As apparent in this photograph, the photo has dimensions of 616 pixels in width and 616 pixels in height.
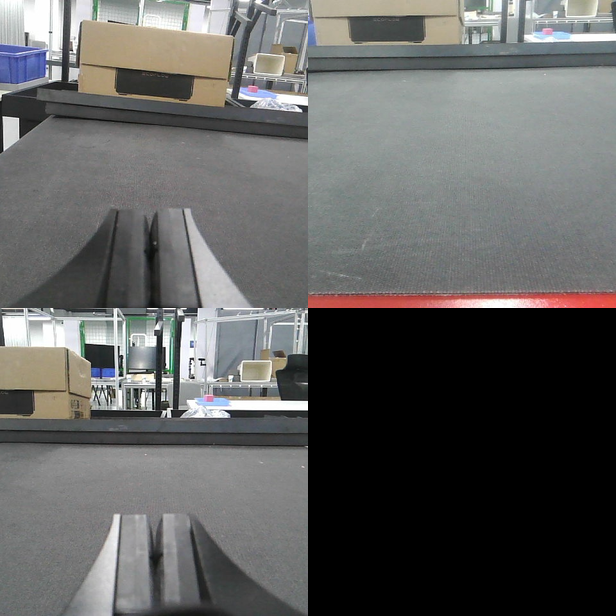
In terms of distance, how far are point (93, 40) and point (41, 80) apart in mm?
876

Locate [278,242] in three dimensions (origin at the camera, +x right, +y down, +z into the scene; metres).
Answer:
(0.163, 0.116, 0.430)

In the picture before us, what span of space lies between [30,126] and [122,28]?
666 mm

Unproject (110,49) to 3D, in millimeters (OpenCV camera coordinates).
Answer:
(-125, -301, 900)

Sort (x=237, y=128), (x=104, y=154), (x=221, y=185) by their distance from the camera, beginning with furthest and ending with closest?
(x=237, y=128)
(x=104, y=154)
(x=221, y=185)

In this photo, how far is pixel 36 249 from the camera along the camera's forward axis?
364mm

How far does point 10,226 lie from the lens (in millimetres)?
401

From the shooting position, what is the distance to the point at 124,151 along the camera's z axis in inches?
27.78

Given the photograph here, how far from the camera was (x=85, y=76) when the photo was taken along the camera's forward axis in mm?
918

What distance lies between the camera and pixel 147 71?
0.926m

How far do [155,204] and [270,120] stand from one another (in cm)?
61.6

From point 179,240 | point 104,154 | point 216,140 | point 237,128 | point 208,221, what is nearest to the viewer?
point 179,240

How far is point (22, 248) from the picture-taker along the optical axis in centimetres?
36.5

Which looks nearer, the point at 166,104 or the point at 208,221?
the point at 208,221

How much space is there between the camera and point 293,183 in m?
0.637

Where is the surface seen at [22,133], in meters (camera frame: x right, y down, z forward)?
(-0.568, -0.087, 1.352)

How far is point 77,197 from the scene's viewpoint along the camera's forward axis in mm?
485

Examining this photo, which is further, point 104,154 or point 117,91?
point 117,91

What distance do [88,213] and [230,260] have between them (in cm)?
19.5

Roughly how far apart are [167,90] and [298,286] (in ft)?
2.254

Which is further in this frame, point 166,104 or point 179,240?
point 166,104

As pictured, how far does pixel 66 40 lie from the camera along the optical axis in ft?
5.797
